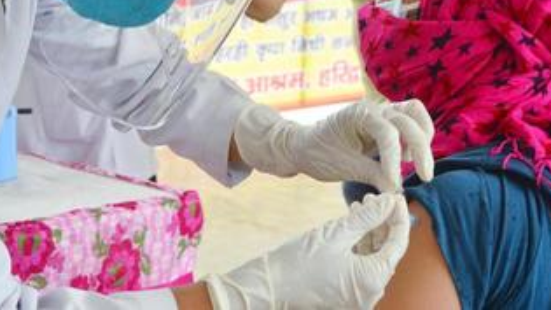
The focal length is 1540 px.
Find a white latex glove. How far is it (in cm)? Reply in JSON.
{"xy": [322, 263], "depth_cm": 128.1}
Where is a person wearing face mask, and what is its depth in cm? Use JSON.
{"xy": [509, 81], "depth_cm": 146.1}
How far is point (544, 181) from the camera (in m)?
1.39
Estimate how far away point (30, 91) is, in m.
2.02
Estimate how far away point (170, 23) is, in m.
1.28
